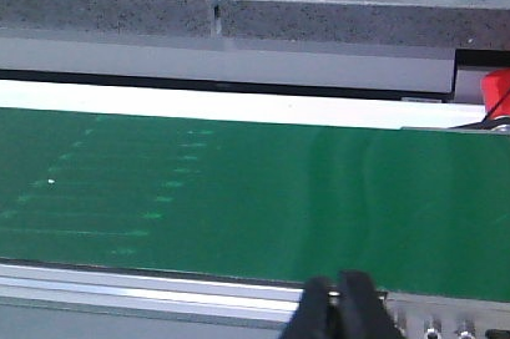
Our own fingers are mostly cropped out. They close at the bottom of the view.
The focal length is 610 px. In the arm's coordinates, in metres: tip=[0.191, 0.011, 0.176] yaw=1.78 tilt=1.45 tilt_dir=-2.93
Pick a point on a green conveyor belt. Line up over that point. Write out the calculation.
Green conveyor belt: pixel (429, 210)
Spot straight below the gripper: below the picture
Gap right in the picture ≈ 0.043 m
Gap up in the picture ≈ 0.175 m
Picture right, in the arm's axes = (cos(yaw), sin(yaw)) = (cos(1.78), sin(1.78)) = (-0.208, 0.978)
Picture up, in the arm's axes = (-sin(yaw), cos(yaw)) = (-0.978, -0.208)
Move = gap right × picture right + gap up × picture up = 0.043 × (-0.208, 0.978) + 0.175 × (-0.978, -0.208) = (-0.180, 0.006) m
Goal = tip + move = (0.191, 0.011) + (-0.180, 0.006) = (0.011, 0.017) m
Length of the move = √((-0.180)² + 0.006²) = 0.180 m
Already lined up (within 0.02 m)? 0.180 ≥ 0.02, so no
